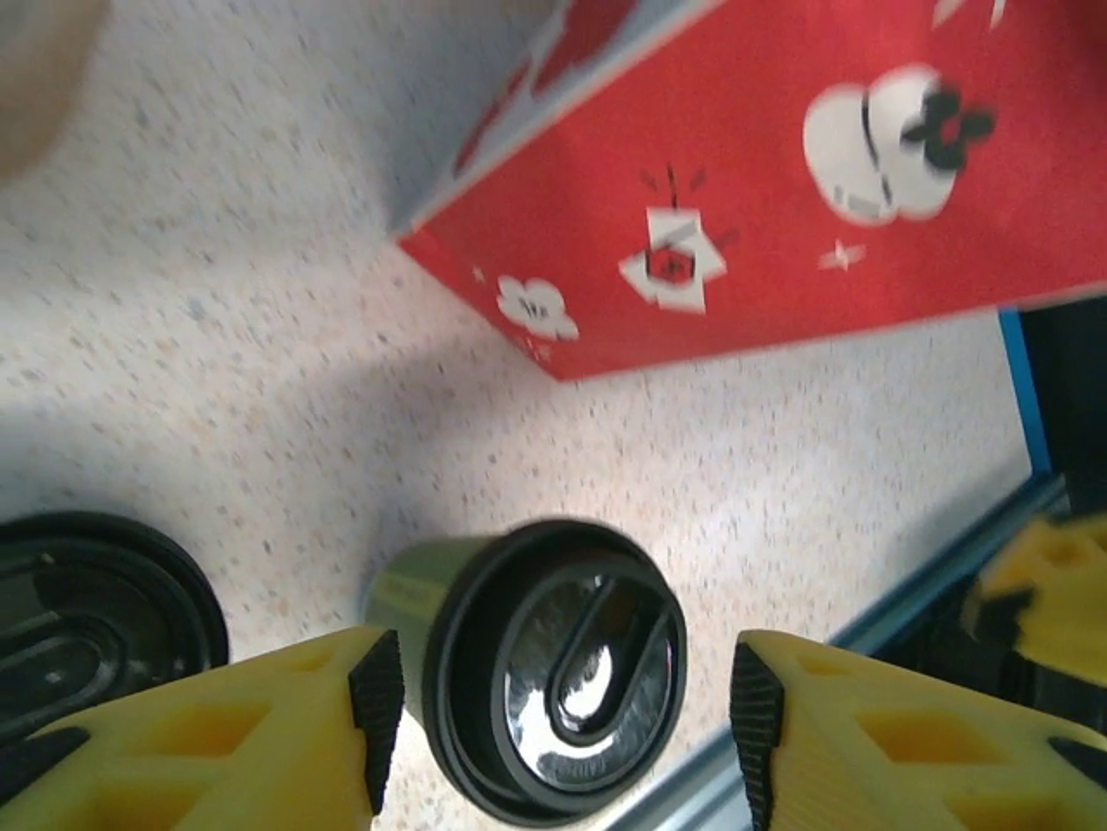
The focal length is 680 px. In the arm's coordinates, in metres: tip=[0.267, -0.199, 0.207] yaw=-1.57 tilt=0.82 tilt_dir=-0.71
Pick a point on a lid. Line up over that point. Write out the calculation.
Lid: at (566, 674)
Spot straight below the gripper: (264, 553)
Gap right in the picture: about 0.057 m
Gap up in the picture: about -0.027 m
Picture right, in the arm's axes = (cos(yaw), sin(yaw)) = (cos(-1.57), sin(-1.57)) = (0.001, -1.000)
Picture up, in the arm's axes = (-sin(yaw), cos(yaw)) = (1.000, 0.001)
Move = gap right * picture right + gap up * picture up = 0.057 * (0.001, -1.000) + (-0.027) * (1.000, 0.001) = (-0.027, -0.057) m
Target = tip + move = (0.267, -0.199) + (-0.027, -0.057) = (0.240, -0.256) m
Distance to move = sqrt((-0.027)^2 + (-0.057)^2) = 0.063 m
Lined up before moving (within 0.02 m)? 0.063 >= 0.02, so no
